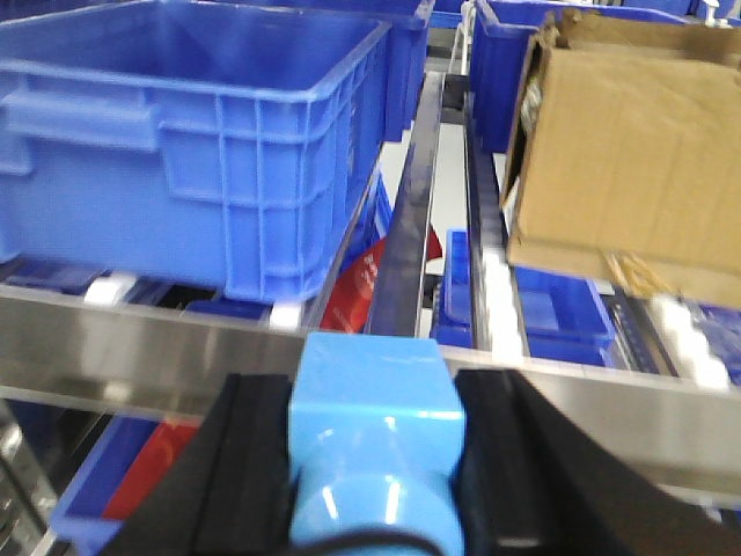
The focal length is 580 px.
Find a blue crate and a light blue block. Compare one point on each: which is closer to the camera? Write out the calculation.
Blue crate: at (198, 139), depth ≈ 37.9 cm
Light blue block: at (376, 400), depth ≈ 9.2 cm
Compare the depths: 9.2 < 37.9
Closer to the camera: light blue block
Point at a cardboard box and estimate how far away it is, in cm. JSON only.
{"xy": [631, 152], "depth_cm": 43.7}
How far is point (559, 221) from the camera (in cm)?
47.8
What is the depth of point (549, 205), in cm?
47.4
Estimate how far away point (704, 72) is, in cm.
40.0
